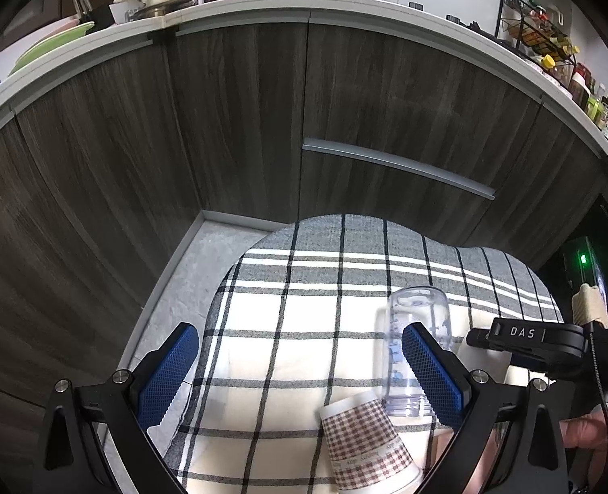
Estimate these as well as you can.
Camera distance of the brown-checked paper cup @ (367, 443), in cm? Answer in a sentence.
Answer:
From the lens, the brown-checked paper cup @ (367, 443) is about 13.7 cm away.
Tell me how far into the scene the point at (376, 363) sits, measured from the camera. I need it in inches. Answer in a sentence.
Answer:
The range from the camera to the point at (376, 363) is 9.2 in.
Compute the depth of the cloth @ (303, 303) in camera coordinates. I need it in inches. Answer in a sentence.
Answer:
Along the camera's viewing axis, the cloth @ (303, 303) is 10.8 in out.
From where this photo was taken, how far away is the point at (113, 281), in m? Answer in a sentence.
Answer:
The distance from the camera to the point at (113, 281) is 0.500 m.
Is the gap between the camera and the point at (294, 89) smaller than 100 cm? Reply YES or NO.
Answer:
YES
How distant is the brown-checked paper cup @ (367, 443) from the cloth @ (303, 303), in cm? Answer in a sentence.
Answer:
From the cloth @ (303, 303) to the brown-checked paper cup @ (367, 443) it is 16.8 cm.
